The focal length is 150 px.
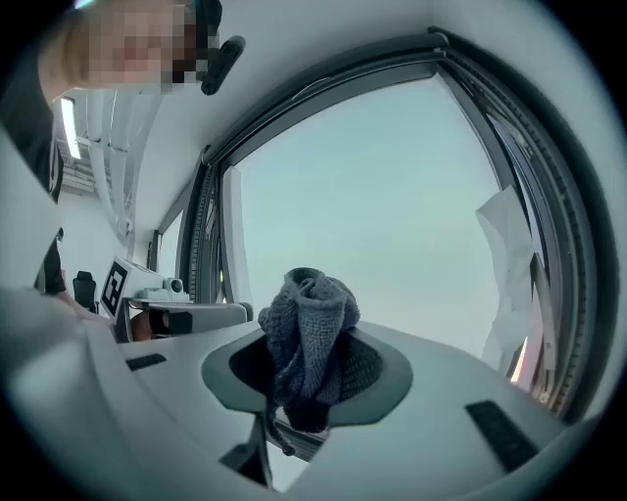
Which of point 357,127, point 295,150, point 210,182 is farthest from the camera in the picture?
point 210,182

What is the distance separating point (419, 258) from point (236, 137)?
580mm

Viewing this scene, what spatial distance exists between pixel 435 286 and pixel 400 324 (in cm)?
10.5

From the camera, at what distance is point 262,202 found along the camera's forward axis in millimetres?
441

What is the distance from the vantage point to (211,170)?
0.452 meters

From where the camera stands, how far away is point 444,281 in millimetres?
221

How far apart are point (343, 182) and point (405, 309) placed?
12.07 inches

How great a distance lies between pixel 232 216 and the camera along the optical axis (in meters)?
0.483

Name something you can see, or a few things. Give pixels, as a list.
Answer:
- cloth (311, 326)
- white strip (505, 265)

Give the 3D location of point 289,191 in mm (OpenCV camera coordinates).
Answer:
(-62, -152, 391)

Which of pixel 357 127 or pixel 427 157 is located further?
pixel 357 127

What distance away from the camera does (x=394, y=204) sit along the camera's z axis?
0.888 feet

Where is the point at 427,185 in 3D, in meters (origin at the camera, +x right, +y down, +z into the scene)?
(0.230, -0.121, 0.237)

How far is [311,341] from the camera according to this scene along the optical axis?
0.067 m

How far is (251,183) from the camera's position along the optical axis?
46.8 cm

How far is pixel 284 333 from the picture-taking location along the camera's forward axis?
6.9 centimetres

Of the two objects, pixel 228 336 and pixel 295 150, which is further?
pixel 295 150

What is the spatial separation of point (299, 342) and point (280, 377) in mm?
27
